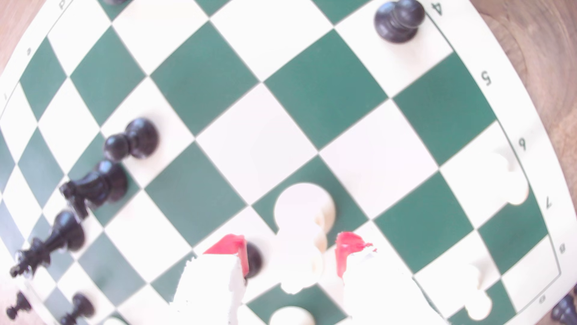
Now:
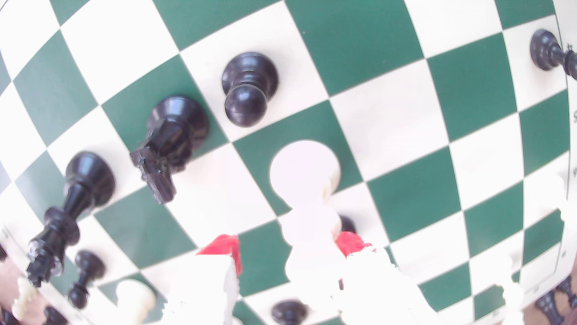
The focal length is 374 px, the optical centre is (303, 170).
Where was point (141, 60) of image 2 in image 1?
[82, 139]
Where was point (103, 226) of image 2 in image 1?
[86, 272]
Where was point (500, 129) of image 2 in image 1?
[377, 124]
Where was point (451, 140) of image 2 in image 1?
[321, 149]
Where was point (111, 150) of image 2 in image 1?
hidden
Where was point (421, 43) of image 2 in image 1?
[256, 71]
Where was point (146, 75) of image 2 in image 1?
[87, 149]
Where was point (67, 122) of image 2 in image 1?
[50, 189]
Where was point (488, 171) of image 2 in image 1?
[383, 171]
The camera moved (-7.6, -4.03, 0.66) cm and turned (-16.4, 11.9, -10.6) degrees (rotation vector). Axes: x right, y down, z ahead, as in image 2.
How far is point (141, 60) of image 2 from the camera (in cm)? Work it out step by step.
Match in image 1: (82, 139)
Lens distortion: too large to triangulate
Estimated depth ≈ 10.9 cm
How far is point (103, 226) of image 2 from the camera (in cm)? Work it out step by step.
Match in image 1: (86, 272)
Lens distortion: too large to triangulate
Estimated depth ≈ 14.2 cm
